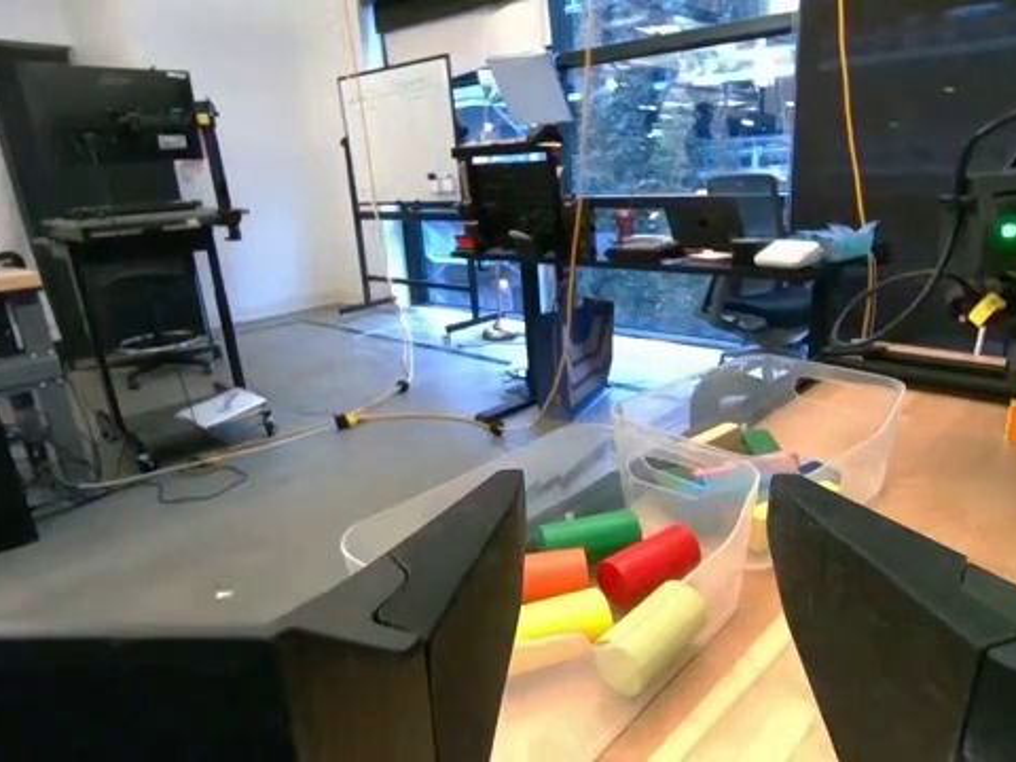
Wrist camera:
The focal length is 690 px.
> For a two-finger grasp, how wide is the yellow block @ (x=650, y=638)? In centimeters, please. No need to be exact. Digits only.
3
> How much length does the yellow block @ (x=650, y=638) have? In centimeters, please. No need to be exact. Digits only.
7
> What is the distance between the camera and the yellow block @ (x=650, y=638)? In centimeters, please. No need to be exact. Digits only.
33
